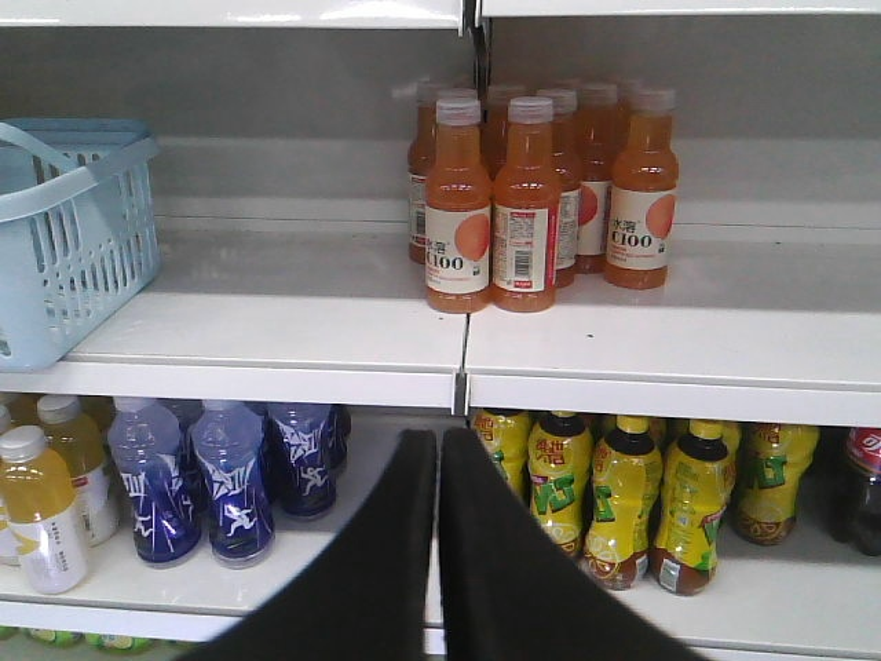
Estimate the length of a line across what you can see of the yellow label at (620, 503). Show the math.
Physical size ≈ 5.3 cm
Edge pixels: (595, 499), (650, 509)
Size in the image = √((650 − 595)² + (509 − 499)²) = 56 px
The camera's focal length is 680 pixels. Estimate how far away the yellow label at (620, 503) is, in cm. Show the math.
Depth = focal length × physical size / size in the image = 680 × 5.3 / 56 = 64.4 cm
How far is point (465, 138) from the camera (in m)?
0.605
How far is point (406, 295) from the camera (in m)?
0.705
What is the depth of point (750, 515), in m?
0.765
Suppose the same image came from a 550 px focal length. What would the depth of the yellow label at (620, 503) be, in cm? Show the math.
Depth = focal length × physical size / size in the image = 550 × 5.3 / 56 = 52.1 cm
